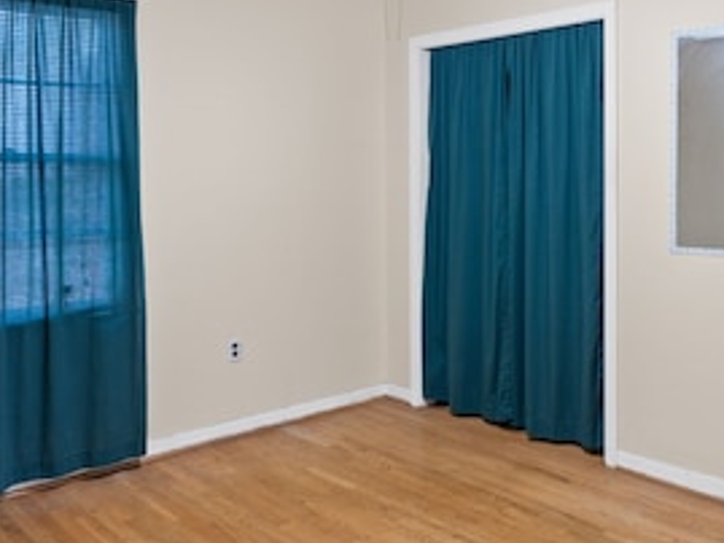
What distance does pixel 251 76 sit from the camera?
426 cm

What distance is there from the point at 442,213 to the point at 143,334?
177 cm

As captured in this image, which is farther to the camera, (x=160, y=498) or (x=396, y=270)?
(x=396, y=270)

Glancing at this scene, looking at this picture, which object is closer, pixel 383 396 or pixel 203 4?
pixel 203 4

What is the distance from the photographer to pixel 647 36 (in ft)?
11.4

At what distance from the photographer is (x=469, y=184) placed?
4.50 m

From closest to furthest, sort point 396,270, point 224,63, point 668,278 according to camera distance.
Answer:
1. point 668,278
2. point 224,63
3. point 396,270

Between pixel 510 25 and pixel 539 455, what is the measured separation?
85.4 inches

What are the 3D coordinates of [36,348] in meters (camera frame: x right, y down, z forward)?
(-1.36, 0.31, 3.62)

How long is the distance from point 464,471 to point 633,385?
871 mm

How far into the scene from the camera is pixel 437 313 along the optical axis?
15.7ft

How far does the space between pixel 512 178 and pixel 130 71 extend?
1.98 meters

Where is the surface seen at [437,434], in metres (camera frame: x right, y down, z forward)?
(0.41, 0.84, 4.35)

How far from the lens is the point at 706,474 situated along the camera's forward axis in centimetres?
343

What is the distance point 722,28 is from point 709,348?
4.41ft

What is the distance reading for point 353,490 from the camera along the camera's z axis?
11.9ft

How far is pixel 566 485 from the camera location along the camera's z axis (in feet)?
11.9

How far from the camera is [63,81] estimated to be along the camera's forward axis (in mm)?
3607

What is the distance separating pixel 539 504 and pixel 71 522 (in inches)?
73.7

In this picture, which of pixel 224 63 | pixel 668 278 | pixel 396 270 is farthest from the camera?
pixel 396 270

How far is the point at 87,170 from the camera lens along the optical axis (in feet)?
12.2

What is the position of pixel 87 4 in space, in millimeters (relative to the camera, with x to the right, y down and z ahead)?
(-1202, -1196, 3641)
